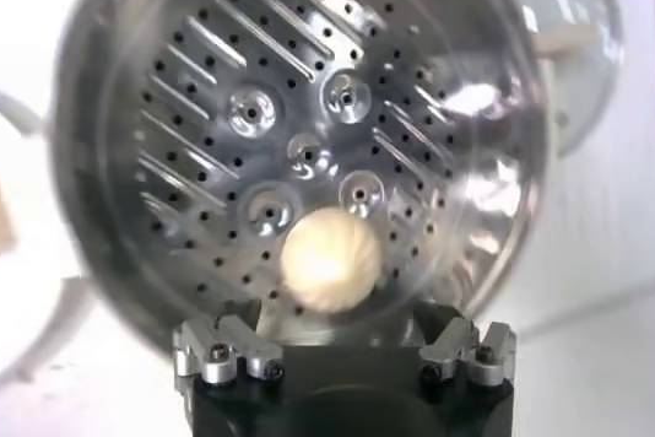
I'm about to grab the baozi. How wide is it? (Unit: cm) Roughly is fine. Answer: 8 cm
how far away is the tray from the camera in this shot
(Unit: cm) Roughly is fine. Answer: 30 cm
